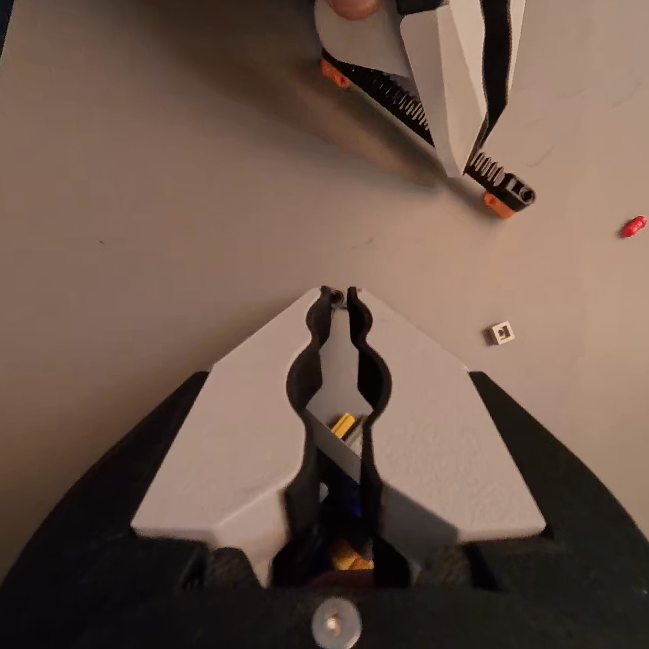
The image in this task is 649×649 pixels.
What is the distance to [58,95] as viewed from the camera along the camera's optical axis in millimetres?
163

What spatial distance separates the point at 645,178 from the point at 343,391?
6.95 inches

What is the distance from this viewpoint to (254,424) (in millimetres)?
81

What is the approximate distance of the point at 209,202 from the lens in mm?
167

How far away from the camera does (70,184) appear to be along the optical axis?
160mm

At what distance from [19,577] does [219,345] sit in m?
0.11

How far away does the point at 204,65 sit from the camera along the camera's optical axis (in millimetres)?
172

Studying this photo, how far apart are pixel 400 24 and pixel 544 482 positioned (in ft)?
0.42

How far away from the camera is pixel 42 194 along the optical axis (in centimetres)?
15.8

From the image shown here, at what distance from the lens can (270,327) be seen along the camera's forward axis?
0.11m

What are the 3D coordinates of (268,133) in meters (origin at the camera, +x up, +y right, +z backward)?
(0.077, -0.022, -0.173)

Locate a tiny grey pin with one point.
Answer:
(336, 296)

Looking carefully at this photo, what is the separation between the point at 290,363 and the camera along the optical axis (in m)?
0.10

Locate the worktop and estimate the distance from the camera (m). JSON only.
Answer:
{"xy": [164, 236], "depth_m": 0.163}

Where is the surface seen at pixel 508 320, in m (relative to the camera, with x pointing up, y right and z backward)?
(0.002, 0.079, -0.179)
